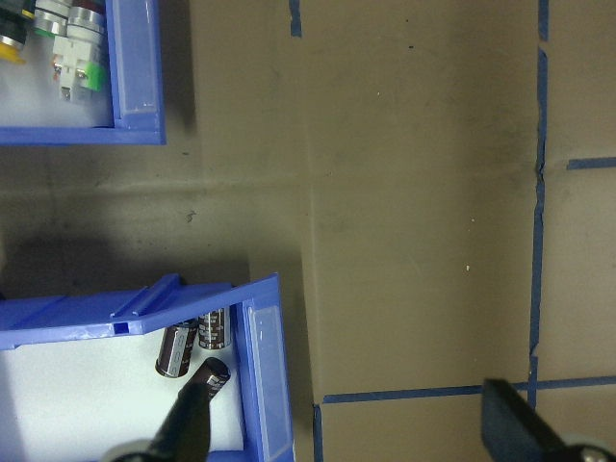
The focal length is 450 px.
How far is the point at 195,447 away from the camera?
0.422ft

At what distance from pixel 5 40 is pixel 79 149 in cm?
10.6

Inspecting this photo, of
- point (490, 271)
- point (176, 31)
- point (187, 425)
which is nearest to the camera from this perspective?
point (187, 425)

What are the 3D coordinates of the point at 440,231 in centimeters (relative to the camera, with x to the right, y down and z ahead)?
(13.2, 0.1, 45.6)

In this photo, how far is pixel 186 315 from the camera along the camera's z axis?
13.62 inches

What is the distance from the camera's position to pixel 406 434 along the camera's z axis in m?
0.493

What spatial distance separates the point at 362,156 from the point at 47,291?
0.349 metres

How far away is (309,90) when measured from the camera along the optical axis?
1.408ft

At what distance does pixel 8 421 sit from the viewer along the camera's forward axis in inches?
17.87

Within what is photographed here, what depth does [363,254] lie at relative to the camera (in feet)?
1.502

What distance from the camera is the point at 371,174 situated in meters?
0.444

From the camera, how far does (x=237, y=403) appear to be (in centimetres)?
45.9

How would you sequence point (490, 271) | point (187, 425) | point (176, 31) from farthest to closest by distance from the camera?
1. point (490, 271)
2. point (176, 31)
3. point (187, 425)

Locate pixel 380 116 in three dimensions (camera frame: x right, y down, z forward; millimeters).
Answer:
(67, -111, 435)

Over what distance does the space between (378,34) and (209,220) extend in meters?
0.244

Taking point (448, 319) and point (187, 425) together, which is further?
point (448, 319)

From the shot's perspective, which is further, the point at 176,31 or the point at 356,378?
the point at 356,378

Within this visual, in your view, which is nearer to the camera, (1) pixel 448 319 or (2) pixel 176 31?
(2) pixel 176 31

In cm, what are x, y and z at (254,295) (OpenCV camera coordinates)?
(-5.1, 5.8, 39.3)

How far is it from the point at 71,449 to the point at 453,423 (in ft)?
1.345

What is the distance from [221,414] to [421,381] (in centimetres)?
21.5

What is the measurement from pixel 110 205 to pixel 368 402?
1.117 feet

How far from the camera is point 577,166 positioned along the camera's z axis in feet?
1.472
